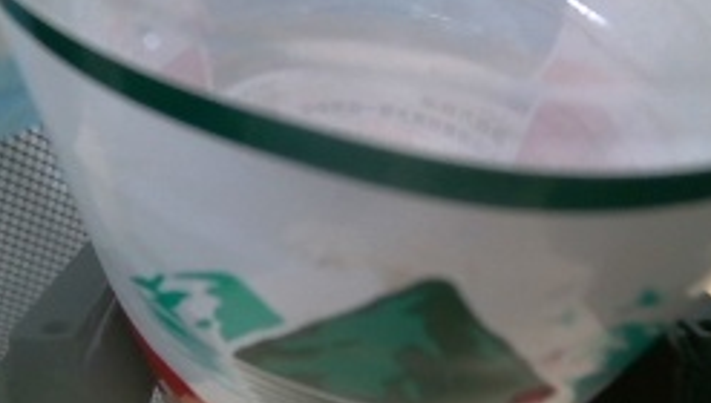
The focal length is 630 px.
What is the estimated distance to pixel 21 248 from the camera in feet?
0.681

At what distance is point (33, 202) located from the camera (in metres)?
0.203

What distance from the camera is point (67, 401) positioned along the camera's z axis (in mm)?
67

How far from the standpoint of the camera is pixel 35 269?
21.5cm

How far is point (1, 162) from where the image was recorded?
18.9 cm

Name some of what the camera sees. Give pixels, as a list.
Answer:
- bottle [378, 234]
